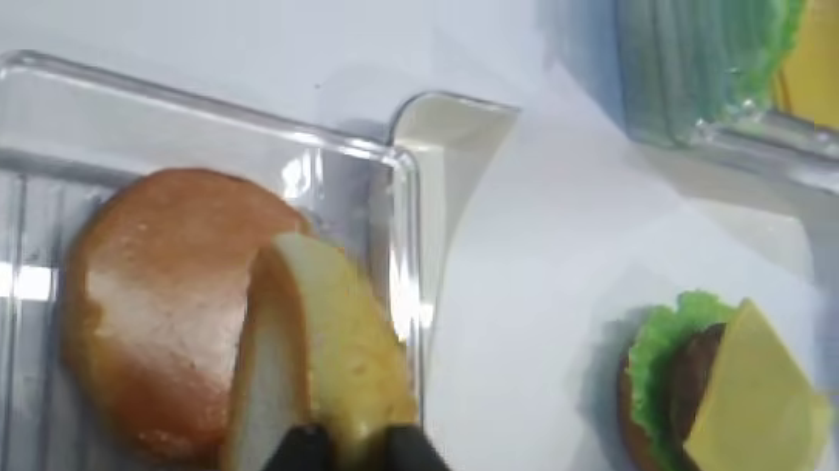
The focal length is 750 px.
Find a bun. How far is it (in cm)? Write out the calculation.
Location: (156, 269)
Edges: (114, 428), (215, 171)
Apparent size = √((215 - 114)² + (428 - 171)²) = 276 px
Real size ≈ 8.7 cm
Depth = focal length · real size / apparent size = 750 · 8.7 / 276 = 23.6 cm
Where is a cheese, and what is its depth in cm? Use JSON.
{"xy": [757, 436], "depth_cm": 34.4}
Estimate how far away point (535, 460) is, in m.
0.331
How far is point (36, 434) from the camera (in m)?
0.227
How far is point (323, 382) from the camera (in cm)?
11.5
